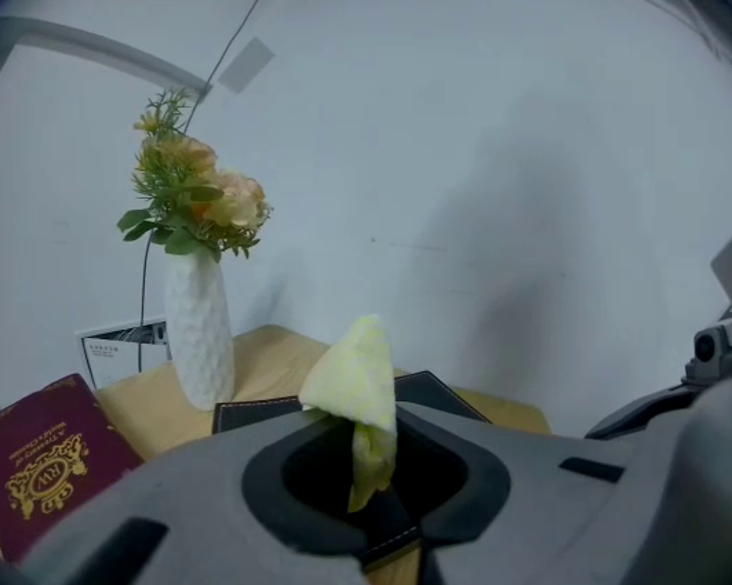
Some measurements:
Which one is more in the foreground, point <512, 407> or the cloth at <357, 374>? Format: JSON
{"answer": "cloth at <357, 374>"}
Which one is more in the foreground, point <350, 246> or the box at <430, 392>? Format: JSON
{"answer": "box at <430, 392>"}
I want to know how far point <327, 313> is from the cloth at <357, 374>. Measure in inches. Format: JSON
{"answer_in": 14.1}
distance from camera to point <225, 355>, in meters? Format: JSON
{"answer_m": 0.210}
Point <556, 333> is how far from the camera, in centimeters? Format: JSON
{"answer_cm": 27.3}
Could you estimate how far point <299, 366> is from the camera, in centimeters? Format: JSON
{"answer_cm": 34.3}
